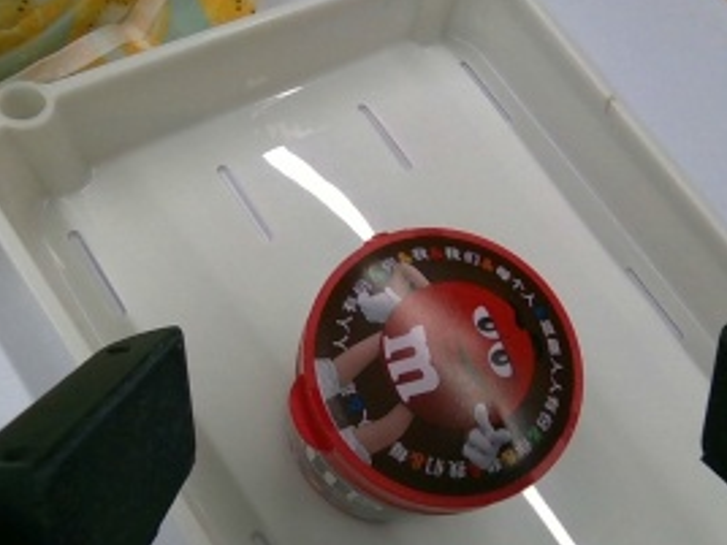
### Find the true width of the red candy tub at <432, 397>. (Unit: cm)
6.4

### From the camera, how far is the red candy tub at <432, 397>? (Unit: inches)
4.9

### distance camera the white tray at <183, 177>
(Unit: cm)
21.2

